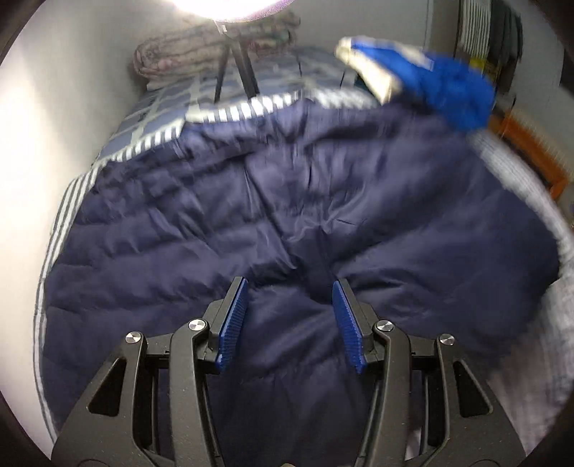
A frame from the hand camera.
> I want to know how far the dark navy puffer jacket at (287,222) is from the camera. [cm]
16
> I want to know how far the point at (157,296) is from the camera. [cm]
14
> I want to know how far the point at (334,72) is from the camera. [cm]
56
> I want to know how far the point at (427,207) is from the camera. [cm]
16
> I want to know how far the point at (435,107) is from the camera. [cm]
25
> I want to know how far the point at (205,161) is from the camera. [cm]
20
